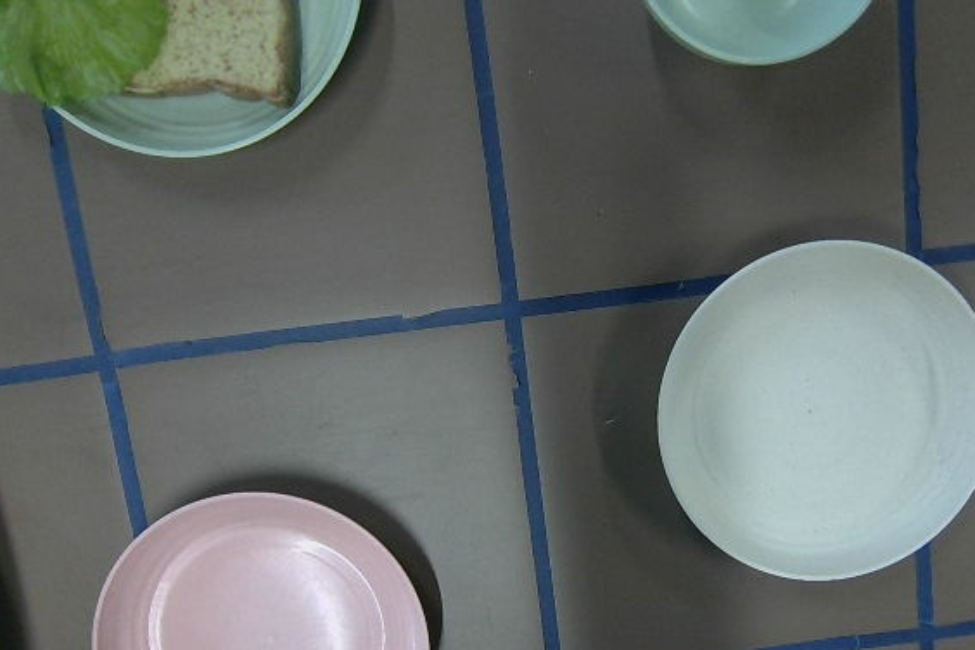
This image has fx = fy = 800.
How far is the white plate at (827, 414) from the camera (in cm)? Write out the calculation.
Real span ≈ 20.3 cm
Edges: (828, 241), (828, 578)
Apparent span = 578 − 241 = 337 px
Depth = focal length × real span / apparent span = 800 × 20.3 / 337 = 48.2 cm
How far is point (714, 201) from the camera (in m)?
0.472
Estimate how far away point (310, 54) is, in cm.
44.3
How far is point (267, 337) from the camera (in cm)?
47.7
